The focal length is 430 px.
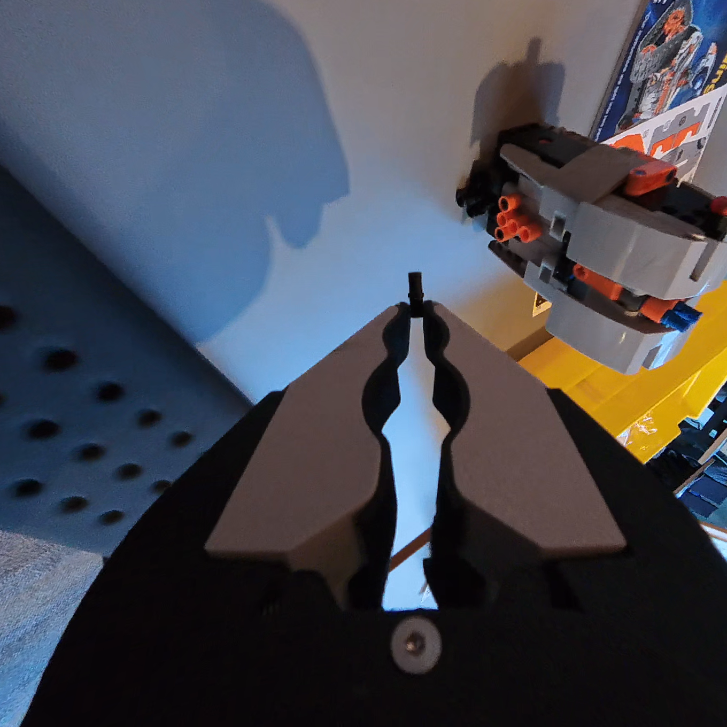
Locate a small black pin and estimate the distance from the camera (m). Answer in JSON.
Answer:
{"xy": [414, 287], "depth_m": 0.145}

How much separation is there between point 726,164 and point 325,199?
37.6cm

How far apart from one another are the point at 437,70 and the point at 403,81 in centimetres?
1.6

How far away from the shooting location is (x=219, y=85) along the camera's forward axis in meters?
0.14

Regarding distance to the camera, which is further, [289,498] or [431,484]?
[431,484]

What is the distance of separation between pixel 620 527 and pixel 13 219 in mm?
160

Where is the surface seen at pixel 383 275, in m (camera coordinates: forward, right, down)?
(0.227, 0.013, -0.047)

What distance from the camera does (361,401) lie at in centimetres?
9.4

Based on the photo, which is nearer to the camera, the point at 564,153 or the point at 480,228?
the point at 564,153

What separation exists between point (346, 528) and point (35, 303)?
123 millimetres

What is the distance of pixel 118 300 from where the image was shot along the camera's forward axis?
15.8 cm

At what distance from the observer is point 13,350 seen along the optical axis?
0.15 m

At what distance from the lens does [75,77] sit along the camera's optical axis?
0.13 metres

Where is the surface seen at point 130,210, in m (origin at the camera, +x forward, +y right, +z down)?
(0.154, -0.075, -0.051)

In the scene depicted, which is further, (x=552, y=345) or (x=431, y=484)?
(x=431, y=484)

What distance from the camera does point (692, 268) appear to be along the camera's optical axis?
0.13 meters

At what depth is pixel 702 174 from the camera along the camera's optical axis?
0.32m

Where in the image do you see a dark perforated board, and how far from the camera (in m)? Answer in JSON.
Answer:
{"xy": [21, 387], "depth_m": 0.155}

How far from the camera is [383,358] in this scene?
0.11 m
